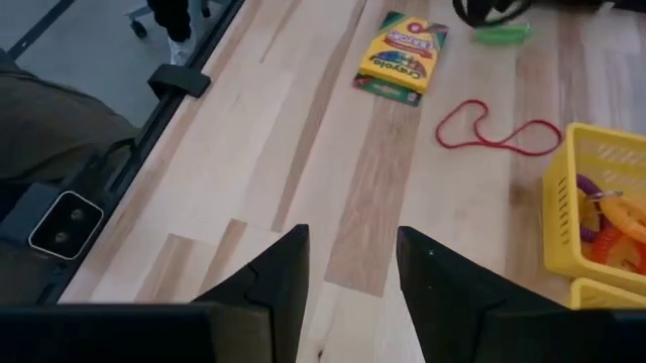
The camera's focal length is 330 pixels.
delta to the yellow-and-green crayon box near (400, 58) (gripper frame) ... Right by 68 millimeters, up by 57 millimeters, forward by 265 millimeters
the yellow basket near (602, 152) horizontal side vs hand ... Right
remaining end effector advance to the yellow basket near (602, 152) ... 151 millimeters
